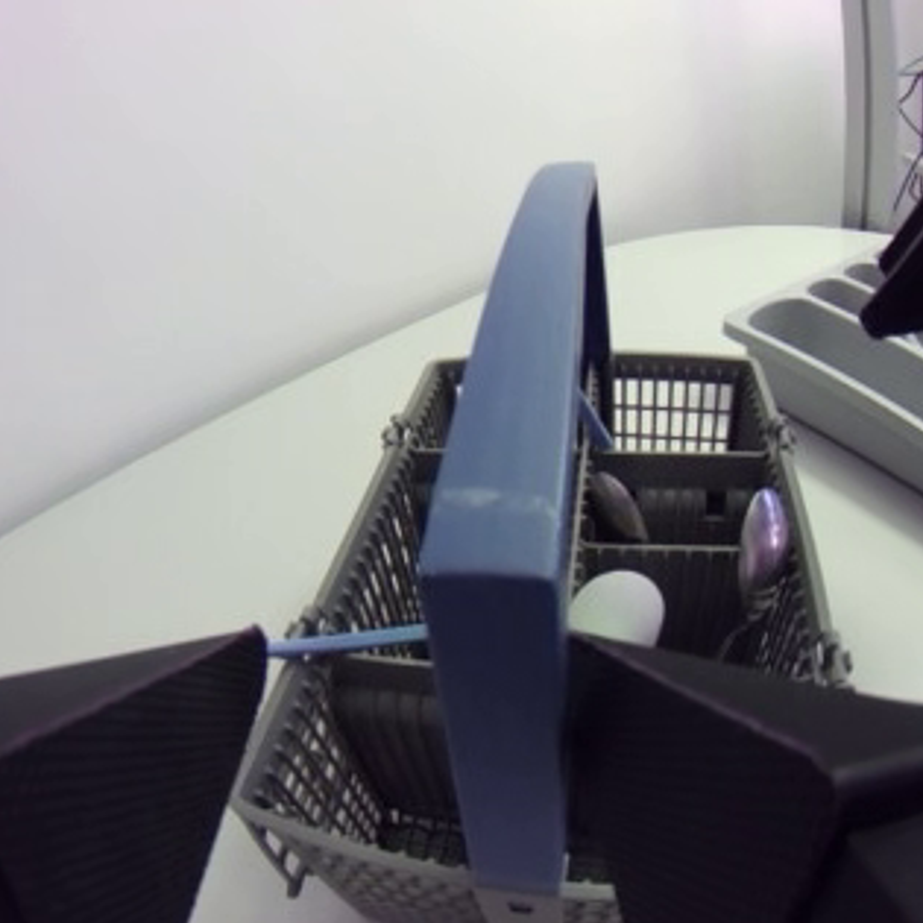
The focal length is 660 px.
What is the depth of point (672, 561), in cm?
19.7
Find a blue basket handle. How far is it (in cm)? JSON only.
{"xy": [499, 546], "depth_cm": 7.4}
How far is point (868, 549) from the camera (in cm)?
30.2
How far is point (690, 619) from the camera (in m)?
0.205
